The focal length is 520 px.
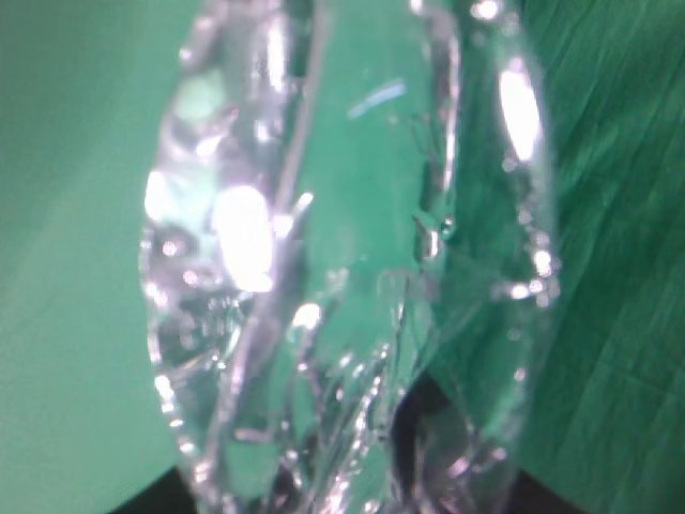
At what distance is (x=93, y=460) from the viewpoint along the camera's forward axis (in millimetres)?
214

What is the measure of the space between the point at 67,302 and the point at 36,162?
5.2 centimetres

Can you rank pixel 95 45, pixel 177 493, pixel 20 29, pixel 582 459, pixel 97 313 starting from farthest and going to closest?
pixel 582 459 > pixel 97 313 > pixel 95 45 > pixel 20 29 > pixel 177 493

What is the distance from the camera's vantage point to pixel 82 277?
187 millimetres

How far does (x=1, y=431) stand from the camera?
0.177 meters

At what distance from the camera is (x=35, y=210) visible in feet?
0.538

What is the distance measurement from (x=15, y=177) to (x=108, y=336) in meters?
0.074

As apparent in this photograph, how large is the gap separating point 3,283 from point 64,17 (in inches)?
3.21

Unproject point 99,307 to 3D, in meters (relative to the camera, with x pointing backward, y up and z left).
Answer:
(-0.197, -0.026, 0.091)

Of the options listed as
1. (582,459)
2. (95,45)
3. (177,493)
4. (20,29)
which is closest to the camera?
(177,493)

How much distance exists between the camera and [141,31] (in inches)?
7.01

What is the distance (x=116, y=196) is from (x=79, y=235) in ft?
0.060

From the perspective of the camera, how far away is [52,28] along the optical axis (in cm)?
15.1

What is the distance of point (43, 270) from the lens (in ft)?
0.566

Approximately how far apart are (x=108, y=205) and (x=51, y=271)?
0.029 meters

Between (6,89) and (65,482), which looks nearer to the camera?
(6,89)

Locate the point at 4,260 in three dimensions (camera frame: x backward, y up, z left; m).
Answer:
(-0.160, -0.007, 0.103)

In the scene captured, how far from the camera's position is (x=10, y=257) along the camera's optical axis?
16.2 centimetres

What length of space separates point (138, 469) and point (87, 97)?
6.49 inches

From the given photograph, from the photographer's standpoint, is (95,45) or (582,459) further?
(582,459)

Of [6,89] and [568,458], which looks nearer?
[6,89]

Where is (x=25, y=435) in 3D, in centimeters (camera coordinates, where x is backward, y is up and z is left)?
(-18.5, -6.9, 11.2)

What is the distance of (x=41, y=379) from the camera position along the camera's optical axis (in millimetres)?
185
